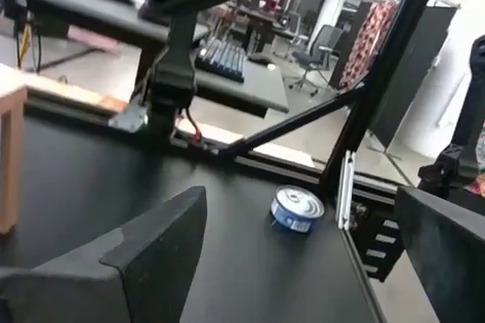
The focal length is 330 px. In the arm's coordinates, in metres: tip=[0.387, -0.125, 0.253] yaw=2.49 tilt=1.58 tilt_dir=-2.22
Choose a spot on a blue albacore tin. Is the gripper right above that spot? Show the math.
Blue albacore tin: pixel (297, 208)
Spot straight below the gripper: below the image
Offset right in the image ≈ 0.110 m
Offset up in the image ≈ 0.371 m
Image right, in the arm's axes = (cos(yaw), sin(yaw)) = (cos(2.49), sin(2.49)) = (-0.795, 0.606)
Image up, in the arm's axes = (-sin(yaw), cos(yaw)) = (-0.606, -0.795)
Move = offset right * image right + offset up * image up = 0.110 * (-0.795, 0.606) + 0.371 * (-0.606, -0.795) = (-0.312, -0.228) m
Goal = tip + move = (0.387, -0.125) + (-0.312, -0.228) = (0.075, -0.353) m
Length of the move = sqrt((-0.312)^2 + (-0.228)^2) = 0.386 m
Lined up (within 0.02 m)? 0.386 >= 0.02, so no
